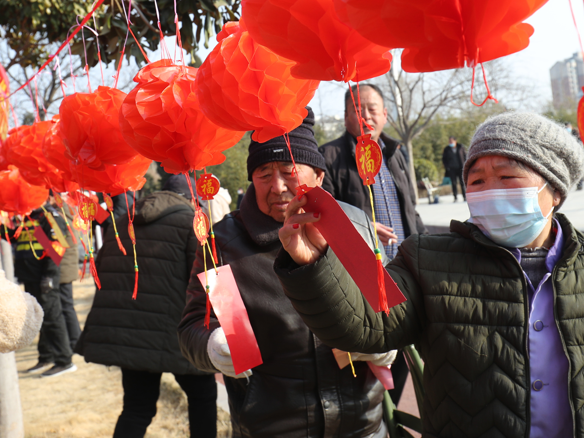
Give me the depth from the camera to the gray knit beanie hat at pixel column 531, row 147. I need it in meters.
About 1.55 metres.
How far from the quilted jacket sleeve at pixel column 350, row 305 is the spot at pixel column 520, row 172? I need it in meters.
About 0.53 metres.
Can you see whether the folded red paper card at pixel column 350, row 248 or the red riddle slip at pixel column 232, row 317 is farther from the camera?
The red riddle slip.
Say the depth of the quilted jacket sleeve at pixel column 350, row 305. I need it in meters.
About 1.39 metres.
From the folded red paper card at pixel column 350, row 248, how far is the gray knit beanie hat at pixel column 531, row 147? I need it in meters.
About 0.64 metres.
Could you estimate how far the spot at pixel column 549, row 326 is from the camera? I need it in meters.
About 1.47 metres.
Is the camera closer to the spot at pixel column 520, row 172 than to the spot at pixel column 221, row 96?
No.
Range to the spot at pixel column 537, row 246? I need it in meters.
About 1.63 metres.
